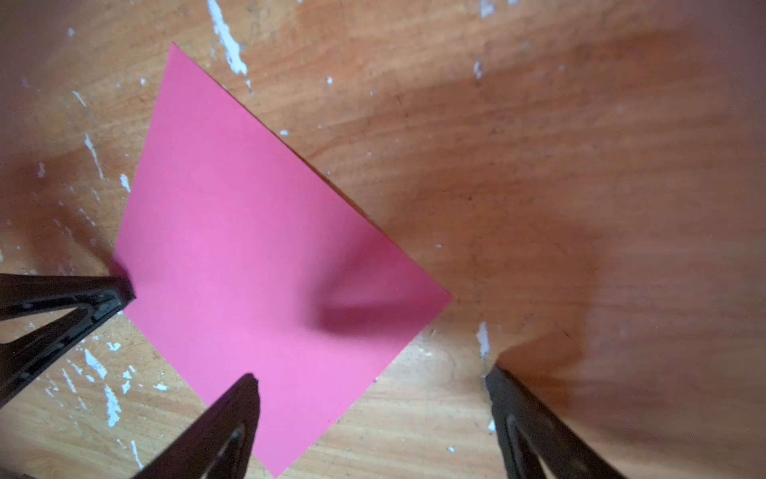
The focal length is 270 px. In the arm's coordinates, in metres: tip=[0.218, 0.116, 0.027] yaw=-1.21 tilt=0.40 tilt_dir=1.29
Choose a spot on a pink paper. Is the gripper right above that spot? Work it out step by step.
Pink paper: pixel (277, 291)
Spot straight below the gripper: (388, 359)
Offset right in the picture ~ -0.051 m
Offset up in the picture ~ 0.020 m
Picture right, in the arm's axes = (cos(yaw), sin(yaw)) = (cos(-1.21), sin(-1.21)) = (0.353, -0.936)
Picture up, in the arm's axes = (-sin(yaw), cos(yaw)) = (0.936, 0.353)
Move = offset right * picture right + offset up * picture up = -0.051 * (0.353, -0.936) + 0.020 * (0.936, 0.353) = (0.001, 0.055) m
Target = tip + move = (0.218, 0.116) + (0.001, 0.055) = (0.219, 0.171) m
Distance to move = sqrt(0.001**2 + 0.055**2) = 0.055 m
Lined up (within 0.02 m)? 0.055 >= 0.02, so no
